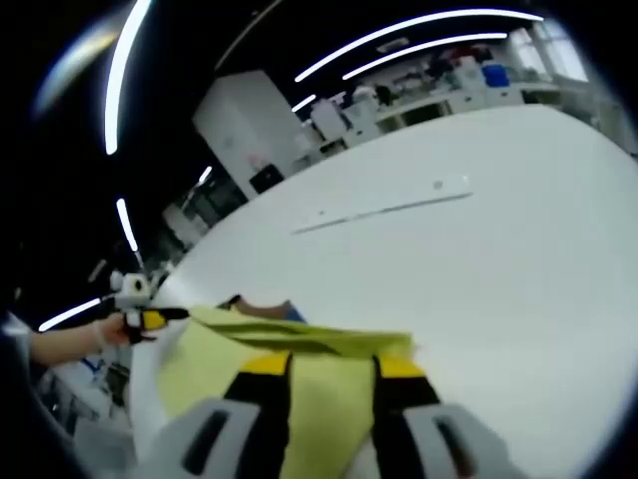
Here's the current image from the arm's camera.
Estimate how far from the lens the garment @ 309,349 is. Tell me briefly. Answer: 15.5 cm or so.
Check whether the distance from the camera to the white pillar @ 254,125 is below 400 cm. Yes or no? Answer: yes
Pick the nearer of the spot at pixel 474,157 and the spot at pixel 228,239. Answer in a sentence. Answer: The spot at pixel 474,157 is closer.
I need to know which of the spot at pixel 386,248 and the spot at pixel 191,357 is farther from the camera. Tell me briefly. Answer: Probably the spot at pixel 191,357.
